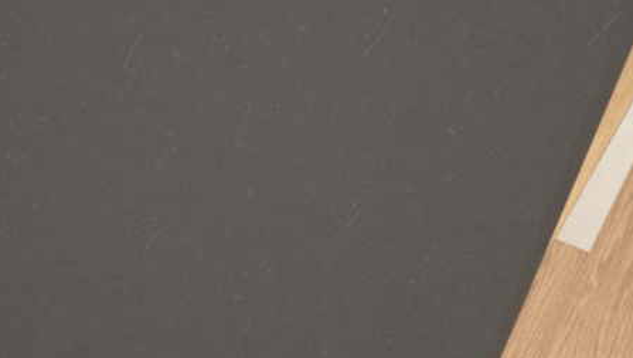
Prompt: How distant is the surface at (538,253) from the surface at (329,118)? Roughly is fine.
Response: 6 inches.

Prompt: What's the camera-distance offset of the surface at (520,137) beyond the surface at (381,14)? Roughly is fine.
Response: 2 inches.

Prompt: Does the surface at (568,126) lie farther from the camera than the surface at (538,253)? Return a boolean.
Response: False

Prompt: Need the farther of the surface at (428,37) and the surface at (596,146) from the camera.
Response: The surface at (596,146).

